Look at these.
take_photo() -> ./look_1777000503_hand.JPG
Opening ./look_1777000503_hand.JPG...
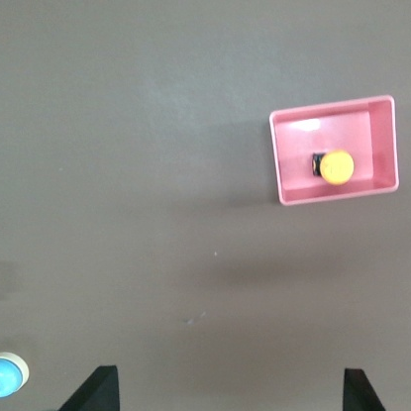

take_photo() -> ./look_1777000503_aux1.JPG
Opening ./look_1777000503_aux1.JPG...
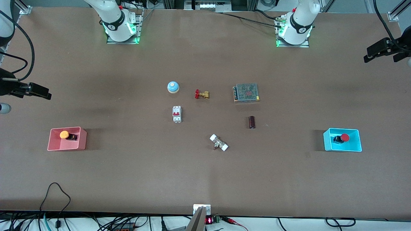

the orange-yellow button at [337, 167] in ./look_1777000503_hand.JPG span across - 0.040 meters
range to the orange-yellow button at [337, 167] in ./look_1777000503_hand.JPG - 0.442 meters
